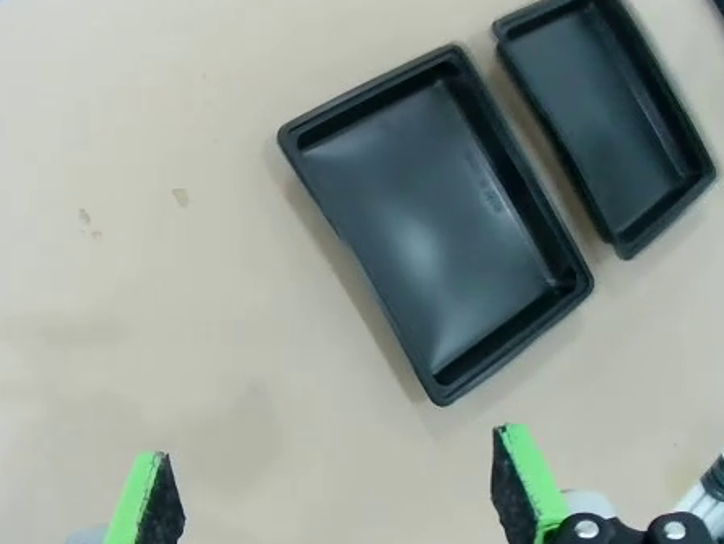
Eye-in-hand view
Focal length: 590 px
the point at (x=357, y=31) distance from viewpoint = 37.3 centimeters.
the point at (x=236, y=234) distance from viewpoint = 34.1 centimeters.
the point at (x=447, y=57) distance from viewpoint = 35.9 centimeters.
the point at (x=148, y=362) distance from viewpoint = 32.1 centimeters.
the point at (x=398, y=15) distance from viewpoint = 38.3 centimeters.
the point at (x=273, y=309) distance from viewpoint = 34.4 centimeters.
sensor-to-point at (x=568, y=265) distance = 37.5 centimeters.
